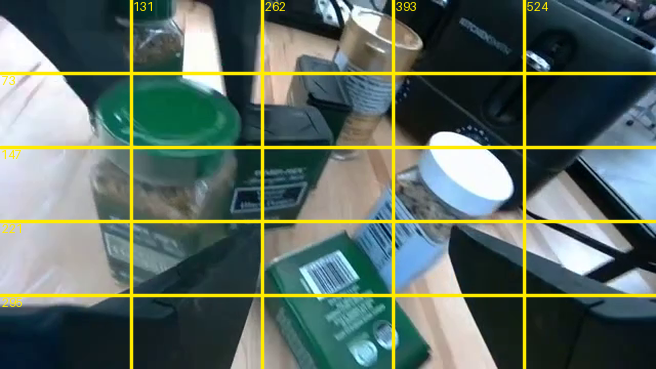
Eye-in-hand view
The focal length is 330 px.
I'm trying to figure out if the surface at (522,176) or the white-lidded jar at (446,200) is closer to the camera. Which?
white-lidded jar at (446,200)
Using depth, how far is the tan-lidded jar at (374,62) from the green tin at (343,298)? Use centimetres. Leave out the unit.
16
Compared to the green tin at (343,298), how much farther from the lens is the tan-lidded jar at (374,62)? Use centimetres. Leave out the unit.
6
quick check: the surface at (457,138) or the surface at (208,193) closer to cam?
surface at (208,193)
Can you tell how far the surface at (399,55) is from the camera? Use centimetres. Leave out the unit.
23
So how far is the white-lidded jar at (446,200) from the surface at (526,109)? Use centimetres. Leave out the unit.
18
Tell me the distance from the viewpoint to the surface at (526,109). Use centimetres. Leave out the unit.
28
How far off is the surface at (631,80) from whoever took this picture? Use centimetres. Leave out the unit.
24
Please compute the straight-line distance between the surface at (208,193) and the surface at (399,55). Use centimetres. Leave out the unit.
17
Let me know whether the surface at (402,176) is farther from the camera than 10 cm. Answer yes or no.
yes
